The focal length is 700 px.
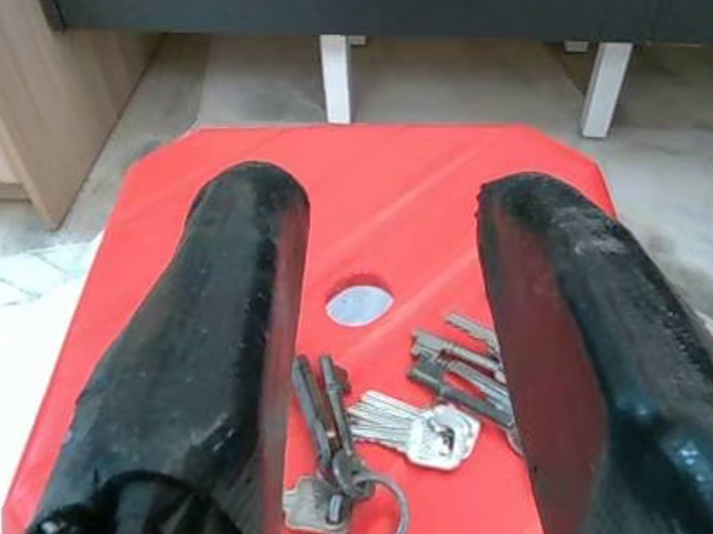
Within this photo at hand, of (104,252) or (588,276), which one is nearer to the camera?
(588,276)

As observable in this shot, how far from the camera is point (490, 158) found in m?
0.380

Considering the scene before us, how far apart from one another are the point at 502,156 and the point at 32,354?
670mm

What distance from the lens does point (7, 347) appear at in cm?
84.6

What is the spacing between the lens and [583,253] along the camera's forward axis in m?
0.071

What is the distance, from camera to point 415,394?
0.924 feet

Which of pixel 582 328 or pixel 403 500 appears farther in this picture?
pixel 403 500

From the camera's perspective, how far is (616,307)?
0.212 feet

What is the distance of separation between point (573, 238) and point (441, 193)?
29.1cm

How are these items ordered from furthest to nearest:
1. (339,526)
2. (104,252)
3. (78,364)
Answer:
(104,252), (78,364), (339,526)

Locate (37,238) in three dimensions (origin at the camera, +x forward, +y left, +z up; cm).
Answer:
(96.1, 43.7, 3.9)

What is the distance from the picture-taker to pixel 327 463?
0.259 m

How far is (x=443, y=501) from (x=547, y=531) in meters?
0.180

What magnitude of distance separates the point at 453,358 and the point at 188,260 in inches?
8.92

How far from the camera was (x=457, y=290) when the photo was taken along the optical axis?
0.315 metres

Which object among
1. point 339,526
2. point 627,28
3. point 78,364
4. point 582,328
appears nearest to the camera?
point 582,328

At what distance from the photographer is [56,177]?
37.42 inches

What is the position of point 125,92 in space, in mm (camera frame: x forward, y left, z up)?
(1134, 378, 285)

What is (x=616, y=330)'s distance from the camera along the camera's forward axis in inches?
2.48

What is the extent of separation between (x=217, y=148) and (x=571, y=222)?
344 mm

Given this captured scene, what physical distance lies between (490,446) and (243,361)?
8.56 inches

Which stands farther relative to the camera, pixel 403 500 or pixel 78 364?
pixel 78 364

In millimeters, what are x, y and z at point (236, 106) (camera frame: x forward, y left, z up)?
(1152, 199, 266)
